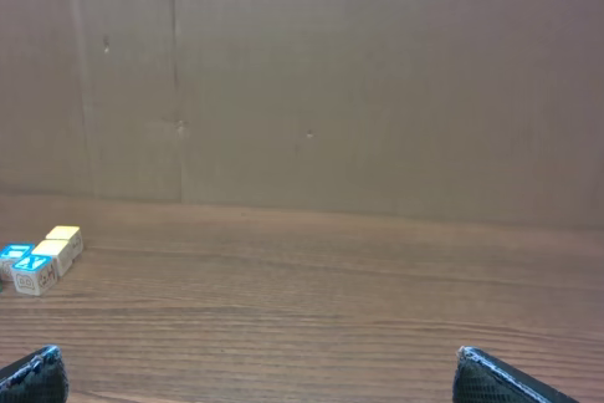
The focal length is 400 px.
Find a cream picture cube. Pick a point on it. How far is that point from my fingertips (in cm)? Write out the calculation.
Where the fingertips would meet: at (256, 370), depth: about 9.5 cm
Cream picture cube: at (52, 248), depth: about 44.1 cm
Forward = object depth - fingertip depth = 44.1 - 9.5 = 34.6 cm
Right of the fingertips: about -22.5 cm
Down from the fingertips: about -0.6 cm
Distance = sqrt(forward^2 + right^2 + down^2) = sqrt(34.6^2 + (-22.5)^2 + (-0.6)^2) = 41.3 cm
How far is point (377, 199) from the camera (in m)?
0.609
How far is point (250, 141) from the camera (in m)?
0.589
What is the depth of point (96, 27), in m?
0.545
